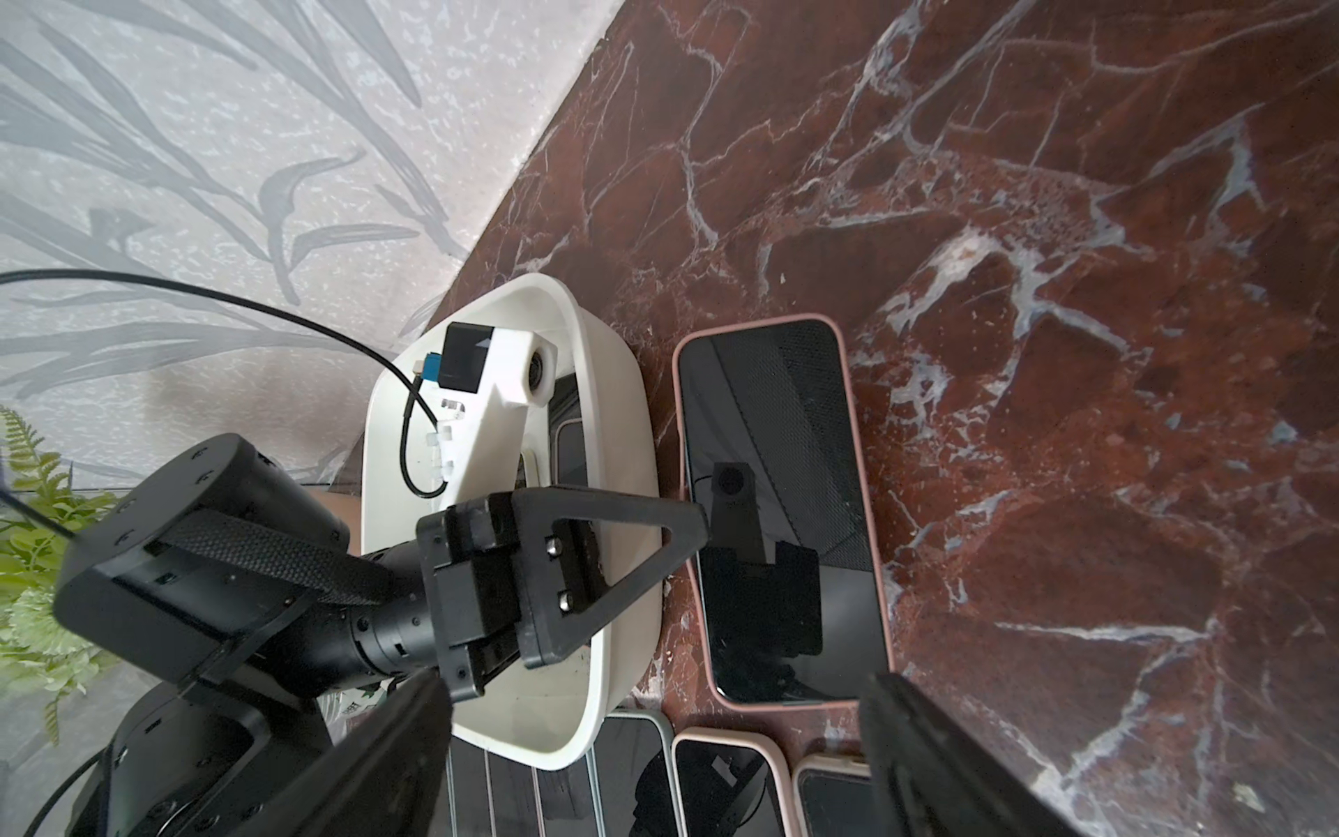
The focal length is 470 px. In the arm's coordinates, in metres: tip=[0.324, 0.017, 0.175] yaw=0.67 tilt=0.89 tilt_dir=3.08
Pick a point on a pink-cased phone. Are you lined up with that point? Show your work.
Pink-cased phone: at (718, 736)
Going straight down, the gripper lands at: (904, 564)
Error right in the image ≈ -0.100 m
Error up in the image ≈ -0.103 m
Image right, in the arm's axes = (cos(yaw), sin(yaw)) = (cos(0.67), sin(0.67)) = (0.784, 0.621)
Image up, in the arm's axes = (-sin(yaw), cos(yaw)) = (-0.621, 0.784)
Move = error right × image right + error up × image up = -0.100 × (0.784, 0.621) + (-0.103) × (-0.621, 0.784) = (-0.014, -0.143) m
Goal = tip + move = (0.324, 0.017) + (-0.014, -0.143) = (0.310, -0.126) m
Distance to move = √((-0.014)² + (-0.143)²) = 0.144 m
Lined up (within 0.02 m)? 0.144 ≥ 0.02, so no
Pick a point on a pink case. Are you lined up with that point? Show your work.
Pink case: at (834, 704)
Going straight down, the gripper lands at: (904, 564)
Error right in the image ≈ -0.021 m
Error up in the image ≈ -0.054 m
Image right, in the arm's axes = (cos(yaw), sin(yaw)) = (cos(0.67), sin(0.67)) = (0.784, 0.621)
Image up, in the arm's axes = (-sin(yaw), cos(yaw)) = (-0.621, 0.784)
Move = error right × image right + error up × image up = -0.021 × (0.784, 0.621) + (-0.054) × (-0.621, 0.784) = (0.017, -0.055) m
Goal = tip + move = (0.324, 0.017) + (0.017, -0.055) = (0.341, -0.038) m
Distance to move = √(0.017² + (-0.055)²) = 0.058 m
Lined up (within 0.02 m)? 0.058 ≥ 0.02, so no
